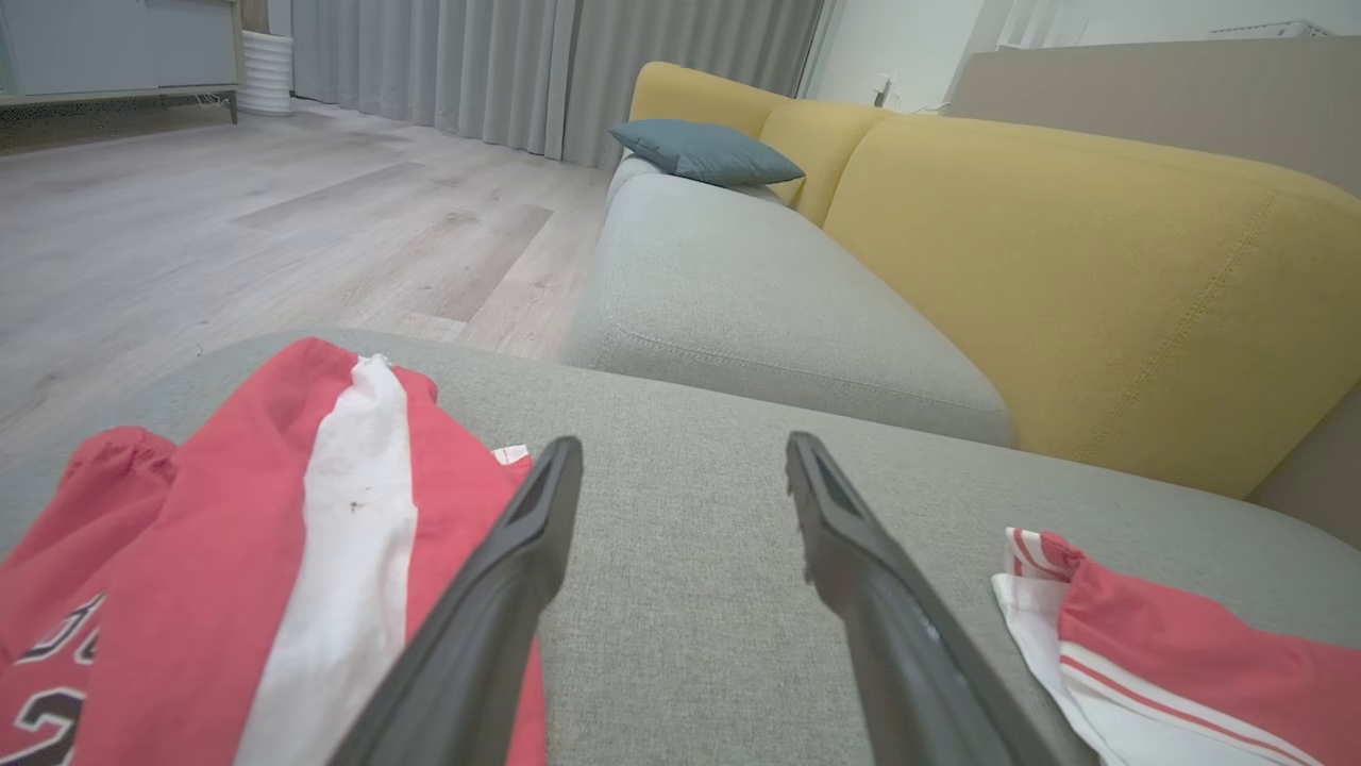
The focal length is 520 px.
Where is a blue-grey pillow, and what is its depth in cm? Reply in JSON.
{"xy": [706, 152], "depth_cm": 151.9}
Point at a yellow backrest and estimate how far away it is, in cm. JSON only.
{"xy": [1131, 269], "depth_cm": 57.5}
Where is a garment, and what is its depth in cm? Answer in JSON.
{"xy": [229, 570], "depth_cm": 13.5}
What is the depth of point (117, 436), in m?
0.190
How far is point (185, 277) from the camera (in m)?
1.048
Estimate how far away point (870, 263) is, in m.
1.185
